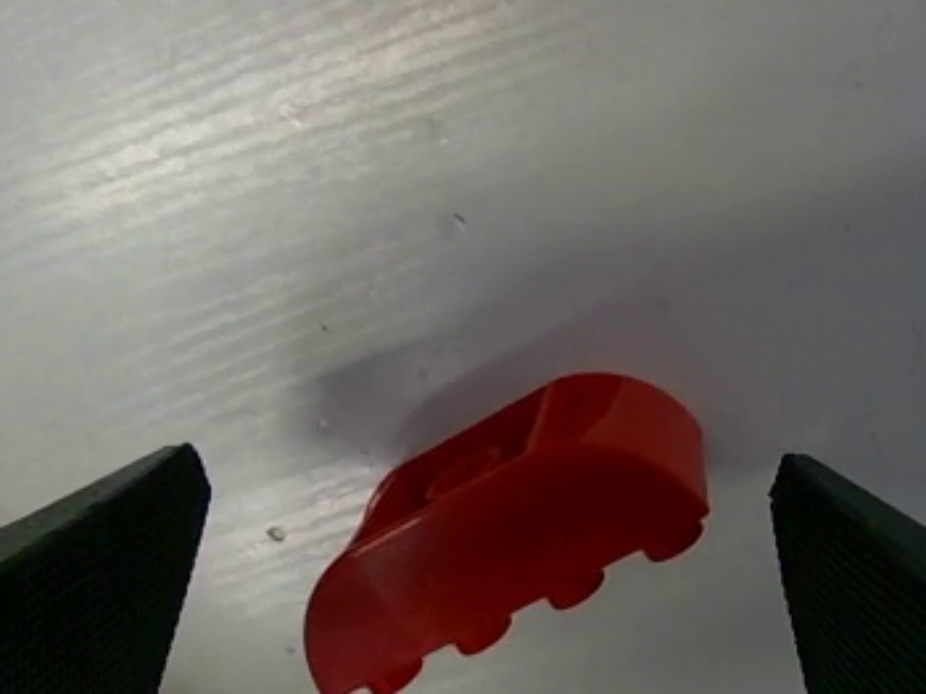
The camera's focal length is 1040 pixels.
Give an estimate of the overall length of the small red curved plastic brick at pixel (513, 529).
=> 6.4 centimetres
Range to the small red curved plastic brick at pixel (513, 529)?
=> 14.0 centimetres
